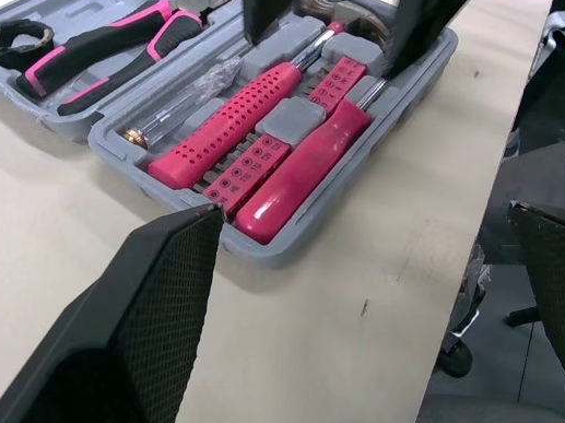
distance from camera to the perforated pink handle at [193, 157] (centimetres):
19.8
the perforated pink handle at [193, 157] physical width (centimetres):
2.0
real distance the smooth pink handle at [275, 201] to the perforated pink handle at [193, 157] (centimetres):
4.6
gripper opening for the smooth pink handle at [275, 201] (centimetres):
1.8
